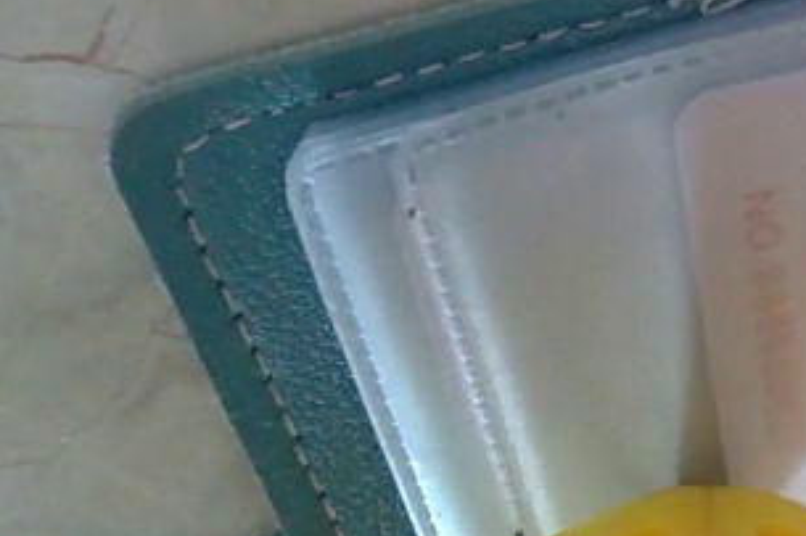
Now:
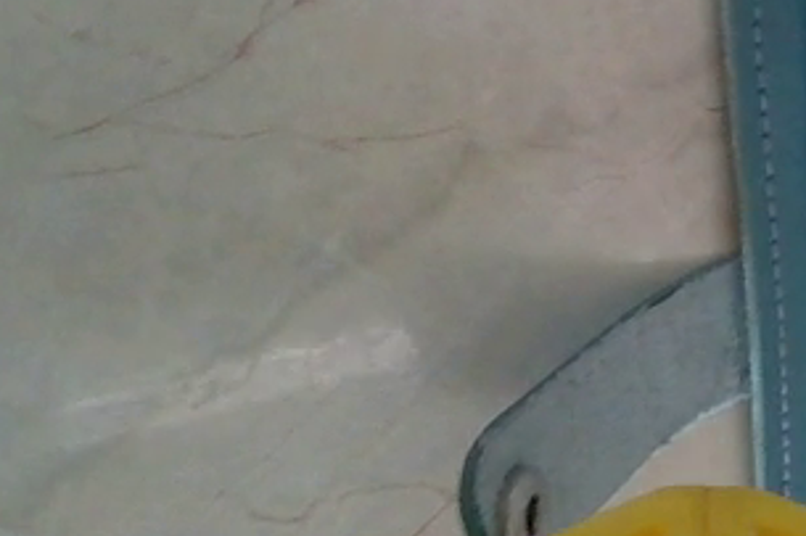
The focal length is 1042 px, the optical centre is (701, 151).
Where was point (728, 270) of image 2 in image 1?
out of view
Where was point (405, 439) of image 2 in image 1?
out of view
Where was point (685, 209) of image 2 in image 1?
[186, 479]
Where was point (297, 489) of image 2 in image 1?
out of view
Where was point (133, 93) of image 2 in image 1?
out of view
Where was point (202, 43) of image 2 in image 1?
out of view
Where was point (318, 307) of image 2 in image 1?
out of view
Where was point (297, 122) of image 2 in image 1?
out of view
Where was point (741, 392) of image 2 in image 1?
out of view
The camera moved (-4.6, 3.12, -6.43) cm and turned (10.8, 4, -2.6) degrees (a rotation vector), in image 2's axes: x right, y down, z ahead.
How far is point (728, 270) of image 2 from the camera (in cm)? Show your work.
Match in image 1: out of view, so can't triangulate
Depth ≈ 14.0 cm
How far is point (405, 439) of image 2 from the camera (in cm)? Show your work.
Match in image 1: out of view, so can't triangulate
Depth ≈ 13.1 cm
